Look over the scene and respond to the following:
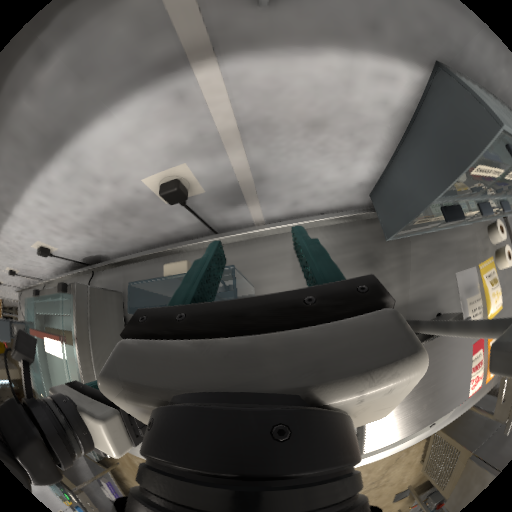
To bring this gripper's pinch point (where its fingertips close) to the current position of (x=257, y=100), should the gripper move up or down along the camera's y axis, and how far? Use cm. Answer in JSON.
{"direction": "up", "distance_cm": 15.4}

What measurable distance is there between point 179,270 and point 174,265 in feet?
0.038

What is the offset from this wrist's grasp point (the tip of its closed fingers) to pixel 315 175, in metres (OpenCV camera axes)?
(0.099, -0.126, 0.119)

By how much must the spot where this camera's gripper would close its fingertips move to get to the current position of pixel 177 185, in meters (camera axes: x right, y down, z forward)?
(-0.115, -0.091, 0.071)

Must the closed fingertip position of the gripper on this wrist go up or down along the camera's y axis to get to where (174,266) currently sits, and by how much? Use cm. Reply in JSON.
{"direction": "down", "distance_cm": 2.5}

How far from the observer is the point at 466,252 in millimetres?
367

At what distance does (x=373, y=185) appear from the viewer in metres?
0.341

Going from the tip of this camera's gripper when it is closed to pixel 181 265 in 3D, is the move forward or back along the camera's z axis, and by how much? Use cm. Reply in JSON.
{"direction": "forward", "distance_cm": 6.4}

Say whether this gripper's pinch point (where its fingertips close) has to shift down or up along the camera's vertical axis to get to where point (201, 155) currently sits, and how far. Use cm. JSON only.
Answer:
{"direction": "up", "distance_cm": 12.3}

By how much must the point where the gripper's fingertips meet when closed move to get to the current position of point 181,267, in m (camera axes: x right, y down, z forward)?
(-0.100, 0.026, 0.063)

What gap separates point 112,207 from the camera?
0.943 feet

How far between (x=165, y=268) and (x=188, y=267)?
36 mm

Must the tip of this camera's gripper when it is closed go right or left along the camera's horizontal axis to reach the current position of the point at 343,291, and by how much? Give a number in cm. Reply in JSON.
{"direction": "right", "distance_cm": 3.1}

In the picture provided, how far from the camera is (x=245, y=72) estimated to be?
129 millimetres

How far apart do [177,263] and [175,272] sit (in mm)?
13

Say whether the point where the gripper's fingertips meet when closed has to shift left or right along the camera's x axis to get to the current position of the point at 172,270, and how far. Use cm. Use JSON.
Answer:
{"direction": "left", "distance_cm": 11.4}

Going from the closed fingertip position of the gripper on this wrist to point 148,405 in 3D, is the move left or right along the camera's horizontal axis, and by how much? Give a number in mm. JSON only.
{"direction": "left", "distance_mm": 33}

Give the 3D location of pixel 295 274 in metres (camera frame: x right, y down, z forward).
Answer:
(0.090, 0.042, 0.444)

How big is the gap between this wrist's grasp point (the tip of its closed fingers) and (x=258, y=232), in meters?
0.269

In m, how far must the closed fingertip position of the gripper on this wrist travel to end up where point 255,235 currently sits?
0.282
